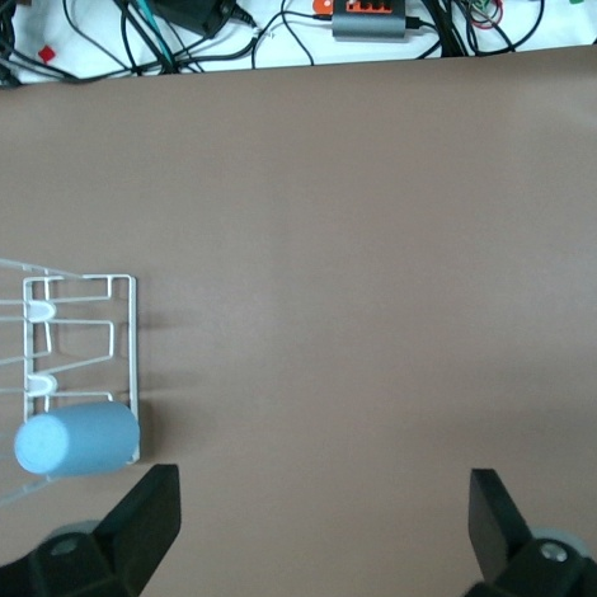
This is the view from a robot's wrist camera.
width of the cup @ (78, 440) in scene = 66 millimetres
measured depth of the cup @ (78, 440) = 450 millimetres
